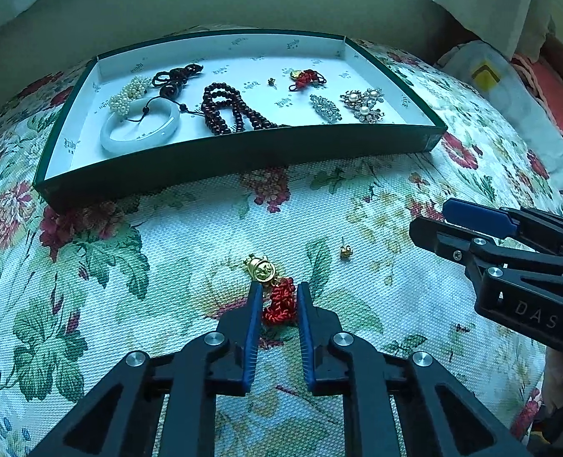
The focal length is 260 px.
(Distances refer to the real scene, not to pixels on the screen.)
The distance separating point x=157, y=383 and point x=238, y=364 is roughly 0.027 m.
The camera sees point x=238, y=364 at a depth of 0.070 m.
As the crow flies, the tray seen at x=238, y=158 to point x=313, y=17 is 0.545 m.
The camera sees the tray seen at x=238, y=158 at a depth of 0.156 m.
